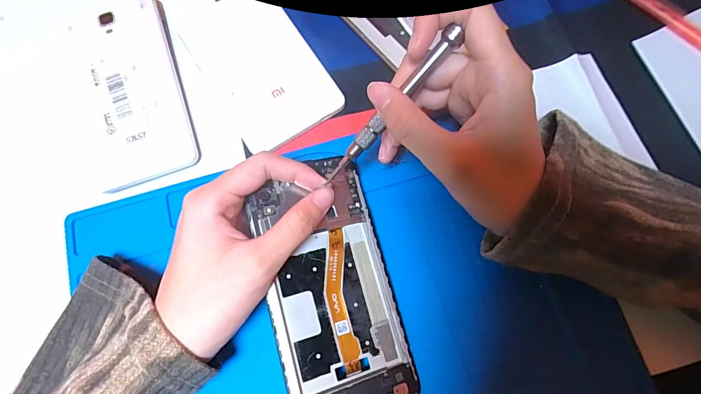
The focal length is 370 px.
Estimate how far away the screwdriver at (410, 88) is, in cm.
19.6
